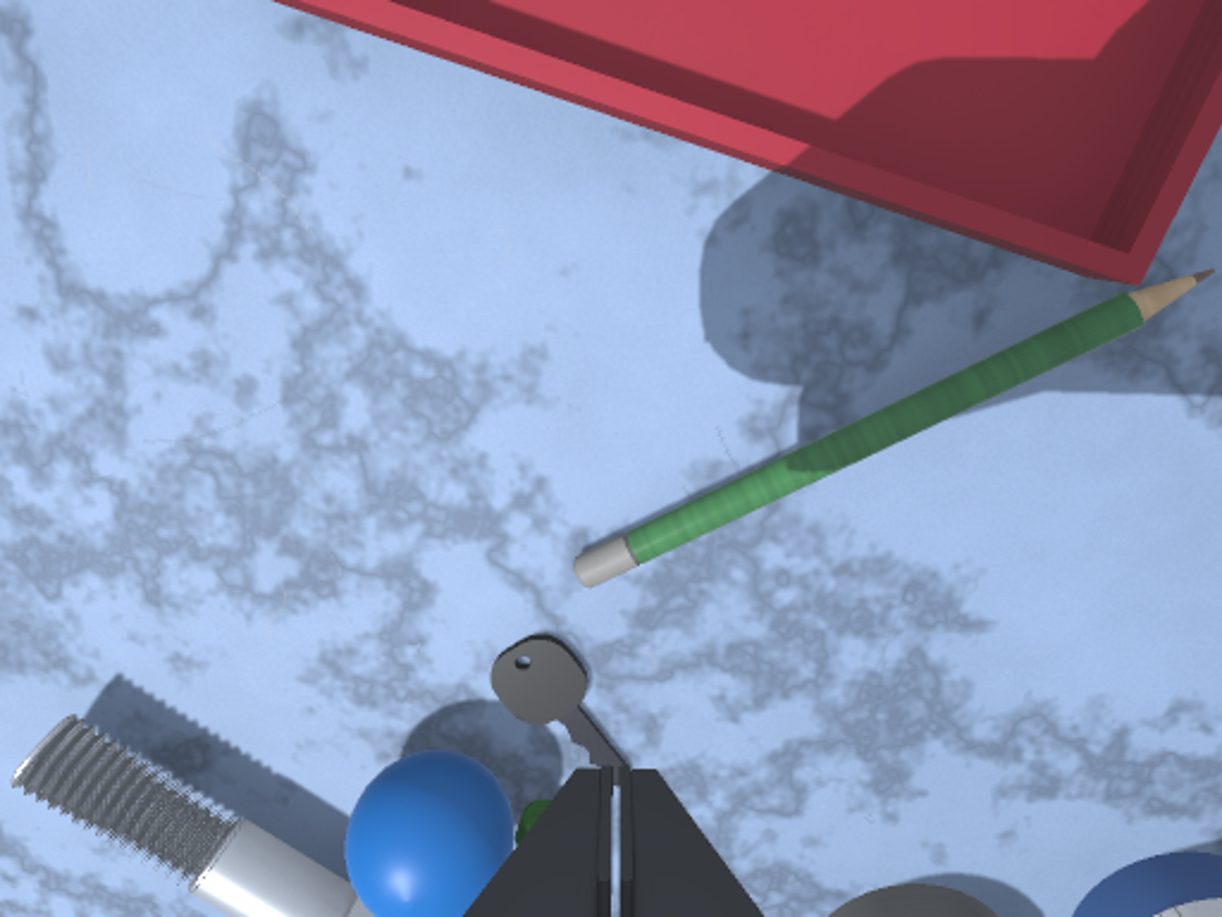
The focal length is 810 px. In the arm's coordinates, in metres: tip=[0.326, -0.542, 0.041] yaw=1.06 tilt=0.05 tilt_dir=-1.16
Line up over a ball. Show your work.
Ball: at (428, 837)
Where the gripper would land: (630, 550)
Error right in the picture: about -0.043 m
Error up in the picture: about -0.057 m
Picture right, in the arm's axes = (cos(yaw), sin(yaw)) = (cos(1.06), sin(1.06)) = (0.489, 0.872)
Picture up, in the arm's axes = (-sin(yaw), cos(yaw)) = (-0.872, 0.489)
Move = error right * picture right + error up * picture up = -0.043 * (0.489, 0.872) + (-0.057) * (-0.872, 0.489) = (0.029, -0.065) m
Target = tip + move = (0.326, -0.542) + (0.029, -0.065) = (0.355, -0.607) m
Distance to move = sqrt(0.029^2 + (-0.065)^2) = 0.071 m
Already lined up (within 0.02 m)? 0.071 >= 0.02, so no
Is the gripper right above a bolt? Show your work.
Bolt: at (180, 829)
Where the gripper would land: (630, 550)
Error right in the picture: about -0.110 m
Error up in the picture: about -0.072 m
Picture right, in the arm's axes = (cos(yaw), sin(yaw)) = (cos(1.06), sin(1.06)) = (0.489, 0.872)
Picture up, in the arm's axes = (-sin(yaw), cos(yaw)) = (-0.872, 0.489)
Move = error right * picture right + error up * picture up = -0.110 * (0.489, 0.872) + (-0.072) * (-0.872, 0.489) = (0.009, -0.131) m
Target = tip + move = (0.326, -0.542) + (0.009, -0.131) = (0.335, -0.673) m
Distance to move = sqrt(0.009^2 + (-0.131)^2) = 0.131 m
Lined up (within 0.02 m)? 0.131 >= 0.02, so no
